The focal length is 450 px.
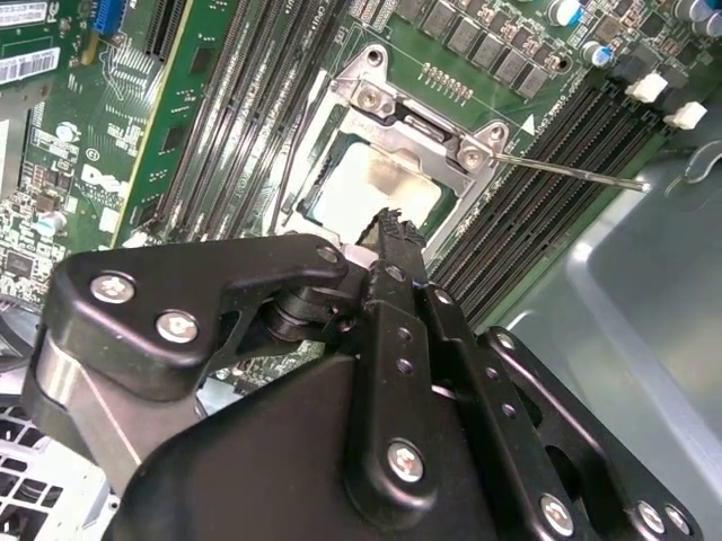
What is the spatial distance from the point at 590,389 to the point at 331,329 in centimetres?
11.2

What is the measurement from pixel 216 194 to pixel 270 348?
10.4cm

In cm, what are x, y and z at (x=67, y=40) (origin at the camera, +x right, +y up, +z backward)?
(-8.9, 7.0, -13.5)

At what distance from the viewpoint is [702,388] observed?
0.134 m

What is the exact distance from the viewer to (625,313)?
169 mm

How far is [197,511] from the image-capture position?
5.0 centimetres

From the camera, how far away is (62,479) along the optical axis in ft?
0.771

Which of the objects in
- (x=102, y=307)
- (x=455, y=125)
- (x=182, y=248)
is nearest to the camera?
(x=102, y=307)

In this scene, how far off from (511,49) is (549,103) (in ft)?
0.088

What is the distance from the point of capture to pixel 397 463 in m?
0.061

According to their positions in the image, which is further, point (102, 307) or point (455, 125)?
point (455, 125)

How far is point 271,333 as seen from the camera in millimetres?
107

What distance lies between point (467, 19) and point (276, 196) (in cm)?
9.8

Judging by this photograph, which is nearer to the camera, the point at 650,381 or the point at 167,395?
the point at 167,395

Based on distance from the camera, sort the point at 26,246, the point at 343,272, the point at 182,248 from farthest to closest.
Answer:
the point at 26,246, the point at 343,272, the point at 182,248

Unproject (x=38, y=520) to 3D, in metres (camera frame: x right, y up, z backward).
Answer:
(-0.157, -0.124, -0.218)

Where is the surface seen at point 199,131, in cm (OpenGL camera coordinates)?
(-6.2, 5.3, -17.2)

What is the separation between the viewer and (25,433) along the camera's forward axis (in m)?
0.242

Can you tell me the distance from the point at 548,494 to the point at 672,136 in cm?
16.5

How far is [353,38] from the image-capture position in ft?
0.517

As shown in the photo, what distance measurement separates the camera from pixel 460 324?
11.4cm

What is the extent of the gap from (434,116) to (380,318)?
10.5cm

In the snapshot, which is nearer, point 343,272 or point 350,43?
point 343,272
